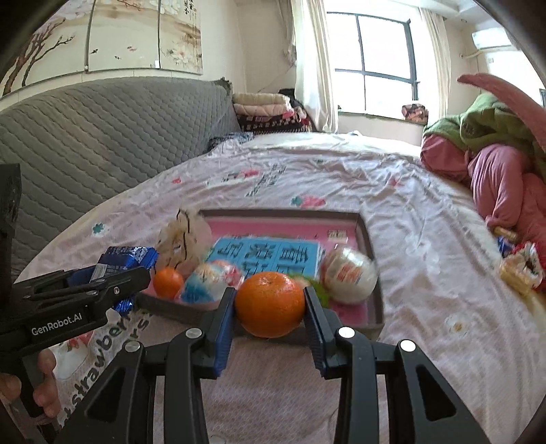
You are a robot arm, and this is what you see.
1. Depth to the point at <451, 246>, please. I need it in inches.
The camera is 10.5 inches from the point at <451, 246>.
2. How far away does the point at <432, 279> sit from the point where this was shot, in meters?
0.218 meters, roughly.
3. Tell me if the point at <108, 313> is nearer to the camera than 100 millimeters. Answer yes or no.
no
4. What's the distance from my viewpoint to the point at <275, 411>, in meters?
Looks like 0.124 meters.
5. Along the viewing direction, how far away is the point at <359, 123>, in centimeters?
Approximately 227.7 centimeters.
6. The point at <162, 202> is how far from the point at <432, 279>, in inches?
23.5 inches
